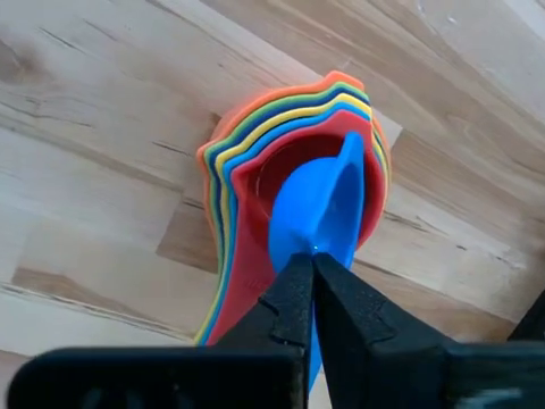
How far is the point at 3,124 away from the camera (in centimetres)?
17.5

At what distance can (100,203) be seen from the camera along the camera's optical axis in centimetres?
19.9

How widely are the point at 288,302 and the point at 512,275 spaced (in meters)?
0.299

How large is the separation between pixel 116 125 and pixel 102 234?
6.2cm

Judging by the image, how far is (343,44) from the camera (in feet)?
0.652

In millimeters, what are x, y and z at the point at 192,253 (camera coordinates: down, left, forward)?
(30, 48, 223)

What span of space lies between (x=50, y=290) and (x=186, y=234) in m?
0.083

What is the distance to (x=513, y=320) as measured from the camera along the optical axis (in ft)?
1.042

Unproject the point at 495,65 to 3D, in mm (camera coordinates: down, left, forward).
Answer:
(-87, -139, 224)

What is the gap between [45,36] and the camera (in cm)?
16.7

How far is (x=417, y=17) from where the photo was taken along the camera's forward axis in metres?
0.203

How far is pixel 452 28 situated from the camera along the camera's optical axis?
20.9 cm

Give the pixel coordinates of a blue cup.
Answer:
(320, 205)

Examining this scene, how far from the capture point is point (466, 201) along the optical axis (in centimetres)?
25.7

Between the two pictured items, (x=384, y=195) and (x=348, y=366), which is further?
(x=384, y=195)

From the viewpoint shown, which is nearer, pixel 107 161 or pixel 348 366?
pixel 348 366

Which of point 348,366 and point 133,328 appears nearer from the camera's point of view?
point 348,366

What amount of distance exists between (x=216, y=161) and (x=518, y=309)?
311 millimetres
